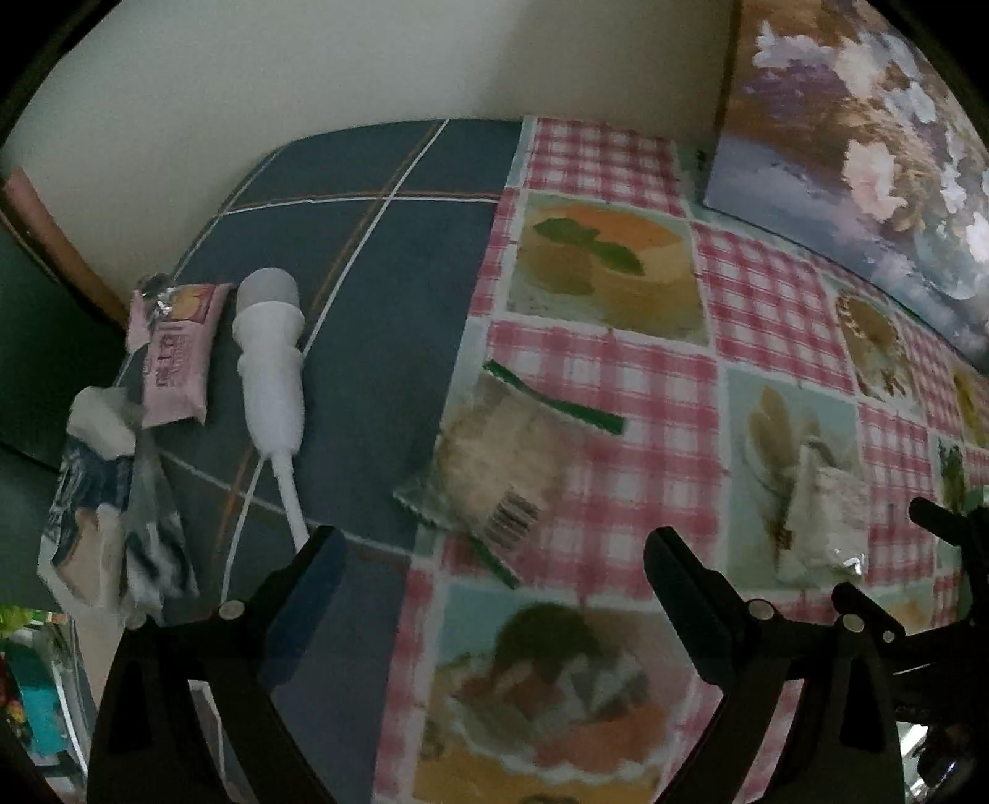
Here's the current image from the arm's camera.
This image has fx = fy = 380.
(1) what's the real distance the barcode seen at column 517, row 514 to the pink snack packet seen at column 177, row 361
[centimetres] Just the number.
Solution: 20.7
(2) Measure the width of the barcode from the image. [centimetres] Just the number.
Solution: 1.5
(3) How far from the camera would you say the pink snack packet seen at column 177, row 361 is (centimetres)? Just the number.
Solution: 16.2
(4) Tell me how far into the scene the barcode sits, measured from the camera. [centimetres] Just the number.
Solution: 13.8
